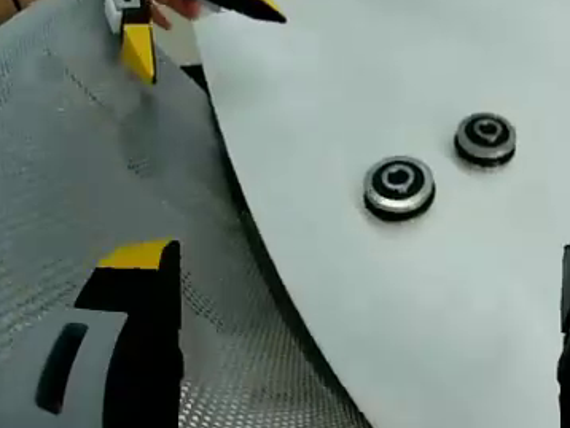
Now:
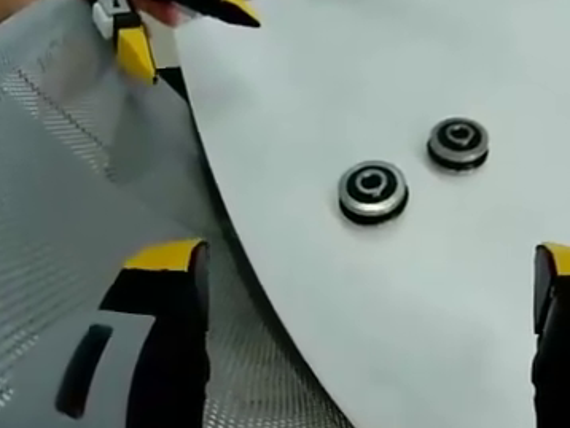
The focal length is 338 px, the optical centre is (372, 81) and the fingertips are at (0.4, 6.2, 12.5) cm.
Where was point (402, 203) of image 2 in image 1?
[429, 199]
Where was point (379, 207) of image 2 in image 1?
[406, 203]
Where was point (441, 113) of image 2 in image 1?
[468, 108]
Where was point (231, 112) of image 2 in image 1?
[255, 106]
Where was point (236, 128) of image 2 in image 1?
[259, 121]
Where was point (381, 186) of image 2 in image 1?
[408, 182]
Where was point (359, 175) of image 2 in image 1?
[385, 171]
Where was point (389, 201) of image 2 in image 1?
[415, 197]
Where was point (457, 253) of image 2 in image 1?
[484, 253]
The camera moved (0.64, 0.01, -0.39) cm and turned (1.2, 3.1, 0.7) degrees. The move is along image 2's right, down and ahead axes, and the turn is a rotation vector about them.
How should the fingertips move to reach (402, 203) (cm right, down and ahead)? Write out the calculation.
In image 1: (429, 199)
Lens distortion: too large to triangulate
Depth ≈ 19.6 cm
Right of the camera ≈ 1.8 cm
Down from the camera ≈ 7.4 cm
Offset = (right, down, depth) - fingertips = (1.8, 7.4, 19.6) - (0.4, 6.2, 12.5) = (1.4, 1.2, 7.1) cm
Between the fingers? no
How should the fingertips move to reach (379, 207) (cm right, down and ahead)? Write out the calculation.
In image 1: (406, 203)
Lens distortion: too large to triangulate
Depth ≈ 19.0 cm
Right of the camera ≈ 0.4 cm
Down from the camera ≈ 7.5 cm
Offset = (right, down, depth) - fingertips = (0.4, 7.5, 19.0) - (0.4, 6.2, 12.5) = (0.0, 1.3, 6.5) cm
Between the fingers? no
